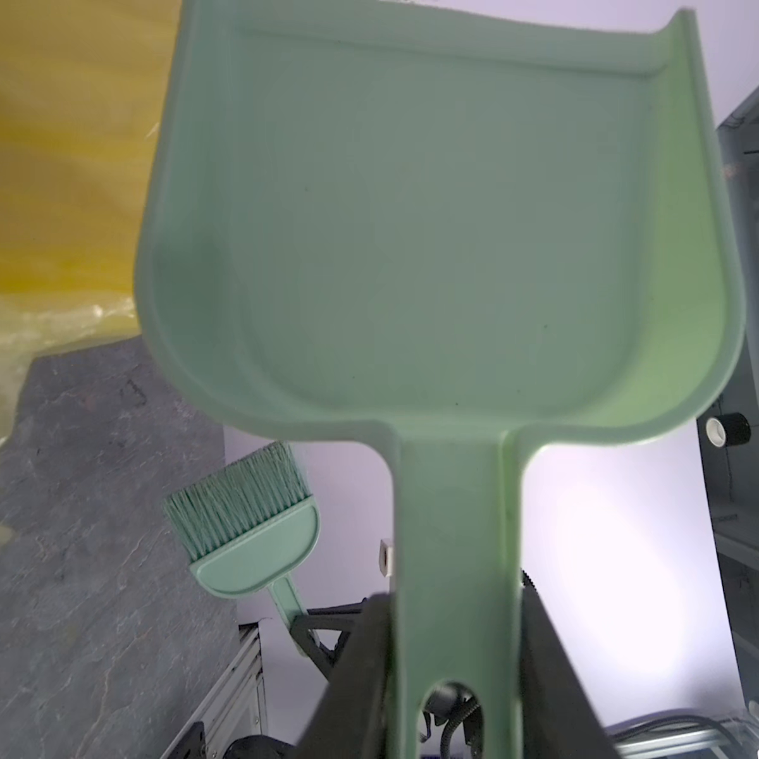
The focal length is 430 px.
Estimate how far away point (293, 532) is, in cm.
42.3
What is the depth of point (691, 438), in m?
0.899
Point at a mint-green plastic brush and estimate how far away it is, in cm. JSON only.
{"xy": [243, 517], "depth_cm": 40.9}
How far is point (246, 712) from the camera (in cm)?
72.6
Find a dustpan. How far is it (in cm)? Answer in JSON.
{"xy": [437, 270], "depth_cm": 12.1}
